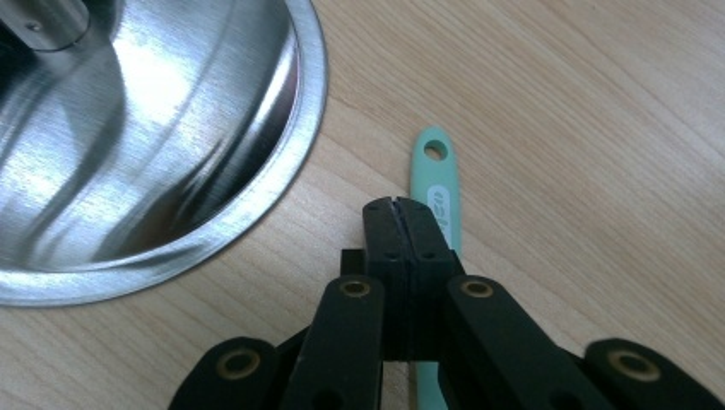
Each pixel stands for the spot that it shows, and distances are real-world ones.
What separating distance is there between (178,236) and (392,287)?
0.067 meters

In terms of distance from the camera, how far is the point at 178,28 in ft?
0.404

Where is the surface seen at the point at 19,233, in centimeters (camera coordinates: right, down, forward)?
(-9.4, 0.8, 10.2)

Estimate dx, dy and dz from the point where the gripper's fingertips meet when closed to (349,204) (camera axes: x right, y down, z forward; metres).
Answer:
(-0.012, -0.009, 0.004)

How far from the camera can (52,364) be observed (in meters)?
0.096

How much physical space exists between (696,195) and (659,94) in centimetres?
4.0

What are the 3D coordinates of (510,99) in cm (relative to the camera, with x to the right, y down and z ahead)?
(5.4, -3.8, 13.2)

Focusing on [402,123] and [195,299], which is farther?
[402,123]

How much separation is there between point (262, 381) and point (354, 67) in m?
0.107

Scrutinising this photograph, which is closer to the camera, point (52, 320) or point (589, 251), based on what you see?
point (52, 320)

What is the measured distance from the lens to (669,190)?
130 mm

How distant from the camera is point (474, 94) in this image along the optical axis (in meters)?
0.131

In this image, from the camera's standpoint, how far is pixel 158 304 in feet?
0.335

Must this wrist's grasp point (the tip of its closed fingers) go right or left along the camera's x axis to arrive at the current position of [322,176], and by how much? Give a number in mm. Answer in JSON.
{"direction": "left", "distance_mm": 21}

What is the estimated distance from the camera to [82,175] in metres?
0.108

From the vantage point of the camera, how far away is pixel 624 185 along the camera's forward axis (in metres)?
0.128

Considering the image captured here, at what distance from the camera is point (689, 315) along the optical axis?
11.8cm

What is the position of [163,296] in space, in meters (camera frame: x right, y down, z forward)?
(-0.055, 0.025, 0.103)

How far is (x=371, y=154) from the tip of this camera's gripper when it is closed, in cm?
2.7

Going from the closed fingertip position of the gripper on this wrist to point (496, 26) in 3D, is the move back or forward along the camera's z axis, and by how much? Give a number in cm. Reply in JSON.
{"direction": "forward", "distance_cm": 2.8}

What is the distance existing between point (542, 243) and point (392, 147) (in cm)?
5.8

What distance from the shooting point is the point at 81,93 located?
11.2cm

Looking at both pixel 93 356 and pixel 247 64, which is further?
pixel 247 64

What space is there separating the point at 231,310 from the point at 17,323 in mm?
55

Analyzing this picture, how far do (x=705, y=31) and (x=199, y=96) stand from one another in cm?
19.9
